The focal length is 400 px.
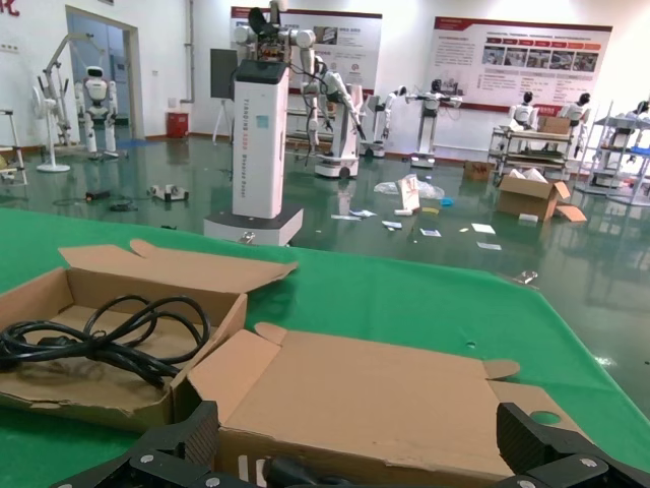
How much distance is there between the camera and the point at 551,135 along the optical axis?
19.462 feet

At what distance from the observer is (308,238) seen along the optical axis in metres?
3.22

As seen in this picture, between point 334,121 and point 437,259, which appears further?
point 334,121

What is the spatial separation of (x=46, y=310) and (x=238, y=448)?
348mm

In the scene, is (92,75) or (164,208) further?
(92,75)

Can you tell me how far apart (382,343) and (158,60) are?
7.24 meters

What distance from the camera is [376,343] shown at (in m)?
0.49

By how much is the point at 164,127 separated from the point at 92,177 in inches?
98.55

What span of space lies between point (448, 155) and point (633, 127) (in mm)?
2543

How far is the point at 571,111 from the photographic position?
604.2 centimetres

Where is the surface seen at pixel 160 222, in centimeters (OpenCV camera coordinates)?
(-140.5, -20.4, 335.4)

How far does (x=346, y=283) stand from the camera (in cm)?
66.0

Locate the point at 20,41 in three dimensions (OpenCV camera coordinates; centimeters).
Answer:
(-363.2, -243.0, 466.9)

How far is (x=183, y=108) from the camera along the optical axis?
22.986 feet

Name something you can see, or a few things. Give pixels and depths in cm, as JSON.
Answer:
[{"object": "plug", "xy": [269, 473], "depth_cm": 25.8}]

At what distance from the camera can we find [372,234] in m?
3.47

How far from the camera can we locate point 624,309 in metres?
2.50

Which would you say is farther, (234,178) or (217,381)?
(234,178)
